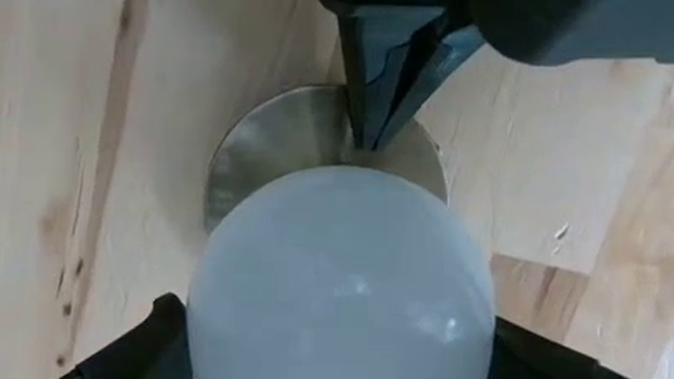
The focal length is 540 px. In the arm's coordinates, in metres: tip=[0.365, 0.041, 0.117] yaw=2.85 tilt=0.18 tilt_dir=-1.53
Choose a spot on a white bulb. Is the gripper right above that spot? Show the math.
White bulb: at (340, 300)
Spot straight below the gripper: (320, 323)
Error right in the picture ≈ 0.002 m
Error up in the picture ≈ 0.011 m
Picture right, in the arm's axes = (cos(yaw), sin(yaw)) = (cos(2.85), sin(2.85)) = (-0.958, 0.287)
Picture up, in the arm's axes = (-sin(yaw), cos(yaw)) = (-0.287, -0.958)
Move = error right × picture right + error up × picture up = 0.002 × (-0.958, 0.287) + 0.011 × (-0.287, -0.958) = (-0.005, -0.010) m
Target = tip + move = (0.365, 0.041) + (-0.005, -0.010) = (0.360, 0.031) m
Length of the move = √((-0.005)² + (-0.010)²) = 0.011 m
Lined up (within 0.02 m)? 0.011 < 0.02, so yes
